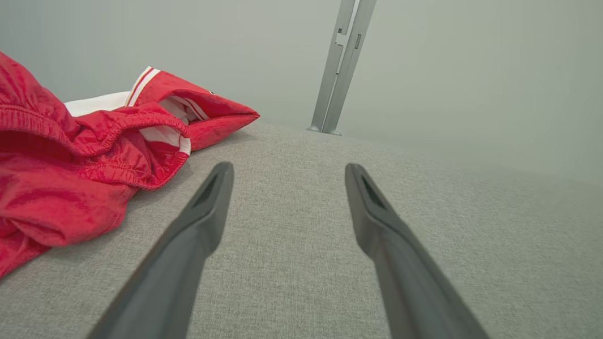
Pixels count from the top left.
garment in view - Yes
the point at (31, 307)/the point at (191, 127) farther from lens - The point at (191, 127)
